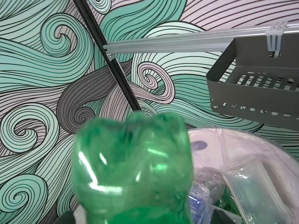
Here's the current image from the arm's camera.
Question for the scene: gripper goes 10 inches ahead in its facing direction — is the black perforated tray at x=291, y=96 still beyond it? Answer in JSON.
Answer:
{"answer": false}
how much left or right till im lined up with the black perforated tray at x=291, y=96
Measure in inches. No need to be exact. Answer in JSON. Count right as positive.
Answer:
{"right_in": 7}
